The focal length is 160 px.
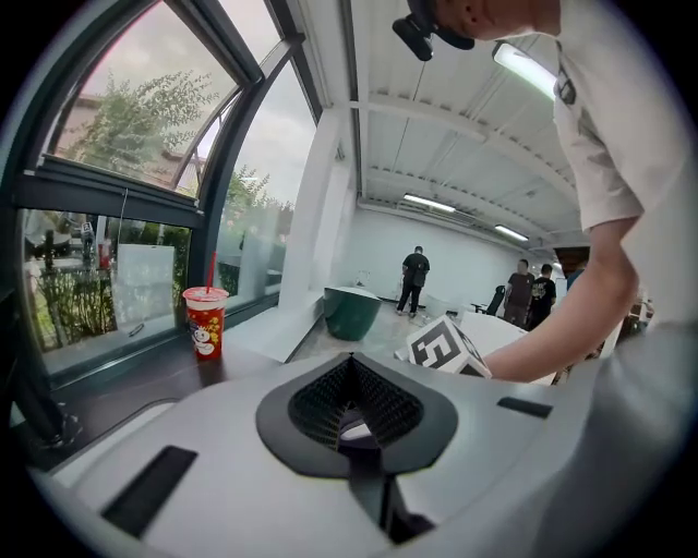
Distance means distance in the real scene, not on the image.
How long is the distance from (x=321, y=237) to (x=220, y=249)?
1559 millimetres

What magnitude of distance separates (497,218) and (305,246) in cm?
488.6

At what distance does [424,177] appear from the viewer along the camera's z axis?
2898mm

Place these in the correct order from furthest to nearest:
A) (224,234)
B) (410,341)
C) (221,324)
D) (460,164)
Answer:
(460,164) → (224,234) → (221,324) → (410,341)

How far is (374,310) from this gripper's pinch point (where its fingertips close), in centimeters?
176.9

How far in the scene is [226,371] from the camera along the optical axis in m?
0.26

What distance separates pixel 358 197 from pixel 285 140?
123.76 inches

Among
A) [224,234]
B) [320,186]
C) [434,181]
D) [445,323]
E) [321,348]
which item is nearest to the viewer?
[445,323]

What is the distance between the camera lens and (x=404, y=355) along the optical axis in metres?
0.18

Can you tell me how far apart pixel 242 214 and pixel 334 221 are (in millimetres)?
1490

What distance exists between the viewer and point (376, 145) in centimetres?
225.6

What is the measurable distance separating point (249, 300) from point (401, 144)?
2.95 metres

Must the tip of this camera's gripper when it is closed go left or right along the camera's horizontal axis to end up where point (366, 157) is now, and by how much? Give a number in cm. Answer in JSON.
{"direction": "right", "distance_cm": 26.0}

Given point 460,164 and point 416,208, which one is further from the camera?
point 416,208

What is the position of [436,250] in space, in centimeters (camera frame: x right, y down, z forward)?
(235.1, -70.9, 419.0)

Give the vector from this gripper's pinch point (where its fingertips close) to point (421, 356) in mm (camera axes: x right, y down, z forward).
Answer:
(67, 33, 46)

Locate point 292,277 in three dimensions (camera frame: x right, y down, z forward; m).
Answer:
(-0.529, 0.013, 1.450)

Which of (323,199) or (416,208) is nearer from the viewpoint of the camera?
(323,199)

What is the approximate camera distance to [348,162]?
2.28 meters

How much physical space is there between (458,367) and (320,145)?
1804 millimetres

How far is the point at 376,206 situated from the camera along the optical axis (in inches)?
159.48

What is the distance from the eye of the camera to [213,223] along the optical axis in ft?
1.97

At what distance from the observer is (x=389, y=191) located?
3.71 meters

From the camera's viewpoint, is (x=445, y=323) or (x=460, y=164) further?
(x=460, y=164)

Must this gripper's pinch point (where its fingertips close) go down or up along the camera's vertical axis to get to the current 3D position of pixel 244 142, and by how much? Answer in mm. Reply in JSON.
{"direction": "up", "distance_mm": 905}

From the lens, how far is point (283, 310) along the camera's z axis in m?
1.49

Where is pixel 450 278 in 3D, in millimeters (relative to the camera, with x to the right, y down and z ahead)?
(2809, 73, 4216)
